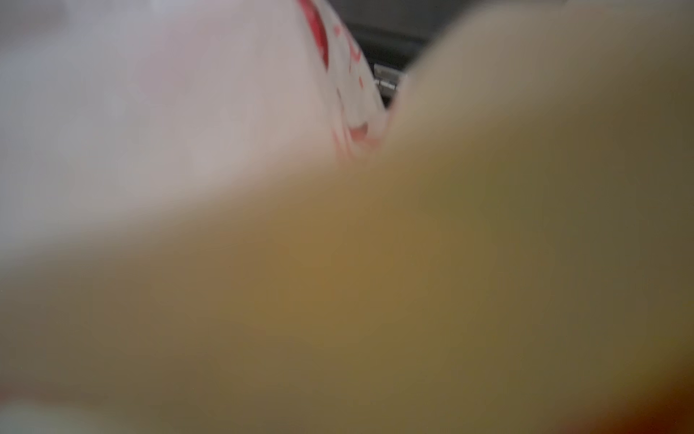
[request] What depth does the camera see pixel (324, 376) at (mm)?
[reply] ~111 mm
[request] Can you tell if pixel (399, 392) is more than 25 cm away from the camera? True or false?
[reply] false
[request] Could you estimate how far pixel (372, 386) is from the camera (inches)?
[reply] ~2.8 in
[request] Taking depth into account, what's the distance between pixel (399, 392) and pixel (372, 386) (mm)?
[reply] ~46 mm
